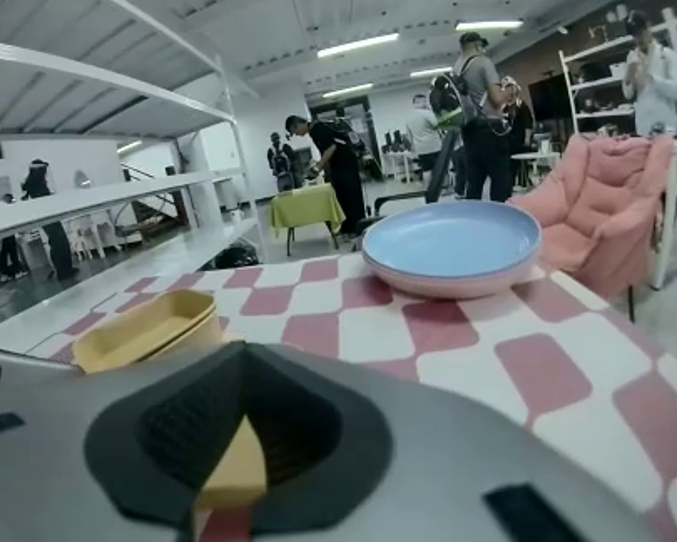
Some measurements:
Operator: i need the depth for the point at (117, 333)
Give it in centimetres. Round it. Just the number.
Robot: 24
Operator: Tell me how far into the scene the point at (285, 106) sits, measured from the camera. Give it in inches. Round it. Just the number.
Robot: 161
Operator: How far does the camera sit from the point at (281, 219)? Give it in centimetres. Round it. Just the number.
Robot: 249
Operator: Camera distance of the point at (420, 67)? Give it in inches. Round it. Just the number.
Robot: 170
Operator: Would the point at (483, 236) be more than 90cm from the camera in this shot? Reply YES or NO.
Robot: NO.
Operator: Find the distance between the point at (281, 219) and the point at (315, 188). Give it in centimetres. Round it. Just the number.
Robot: 47
